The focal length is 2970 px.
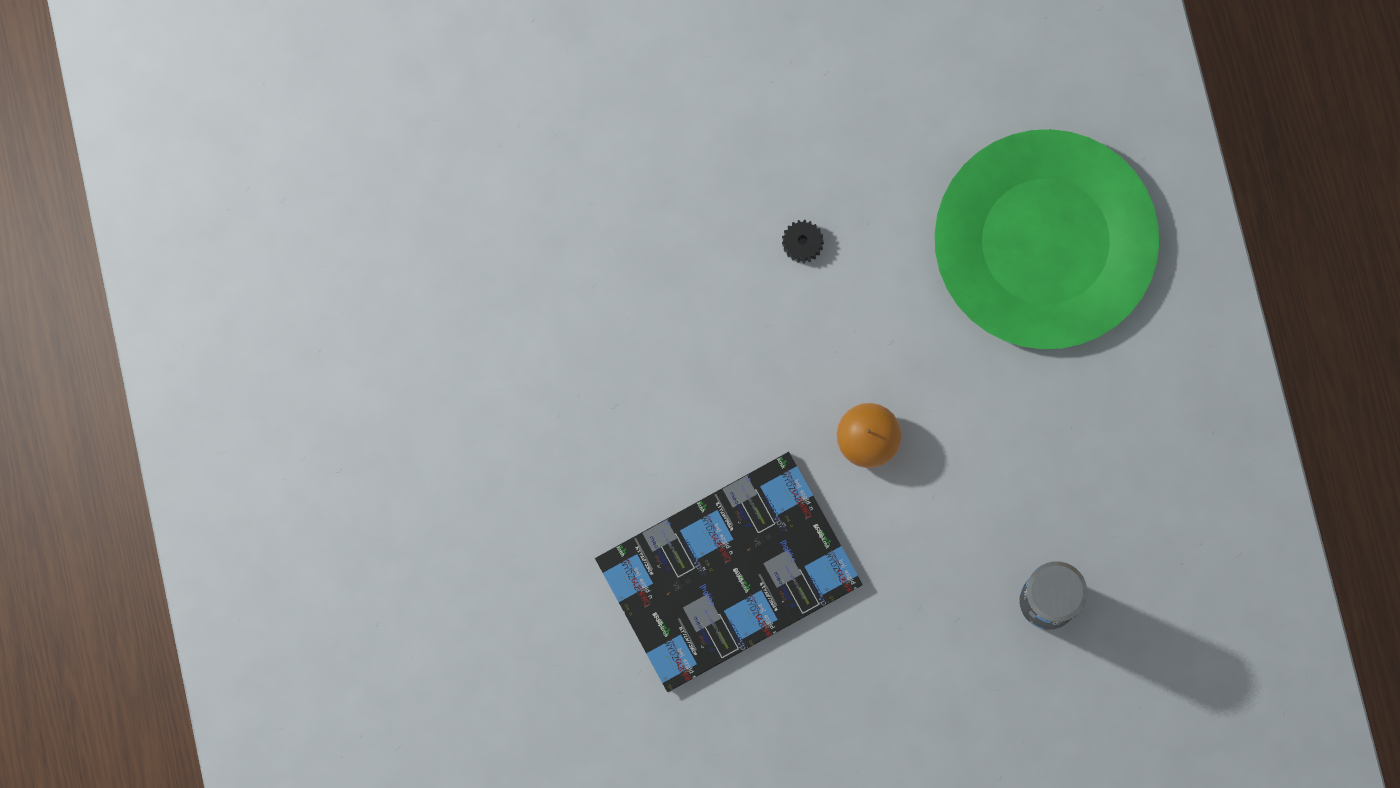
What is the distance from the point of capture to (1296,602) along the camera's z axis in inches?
107.02

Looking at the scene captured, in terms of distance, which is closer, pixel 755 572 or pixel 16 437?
pixel 755 572

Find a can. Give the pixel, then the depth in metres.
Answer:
[1053, 595], 2.598 metres

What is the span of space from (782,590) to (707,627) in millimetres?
77

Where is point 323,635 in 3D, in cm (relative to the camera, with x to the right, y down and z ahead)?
(-35.0, 22.5, 276.5)

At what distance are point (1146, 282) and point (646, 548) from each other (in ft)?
1.719

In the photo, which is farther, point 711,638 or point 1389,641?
point 1389,641

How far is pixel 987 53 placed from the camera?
2.803 meters

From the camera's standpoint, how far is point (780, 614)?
2.730 meters

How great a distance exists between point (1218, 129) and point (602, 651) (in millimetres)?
1213

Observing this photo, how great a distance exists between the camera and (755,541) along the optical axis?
2.740 meters

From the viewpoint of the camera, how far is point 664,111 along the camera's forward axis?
281.3 centimetres

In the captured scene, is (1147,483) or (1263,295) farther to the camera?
(1263,295)

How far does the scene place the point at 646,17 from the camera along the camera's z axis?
2826mm

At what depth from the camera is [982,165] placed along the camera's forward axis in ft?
9.104

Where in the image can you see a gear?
(798, 234)

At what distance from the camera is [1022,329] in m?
2.753

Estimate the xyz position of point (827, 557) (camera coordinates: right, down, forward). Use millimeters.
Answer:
(117, 150, 2734)

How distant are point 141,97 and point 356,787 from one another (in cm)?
69.0
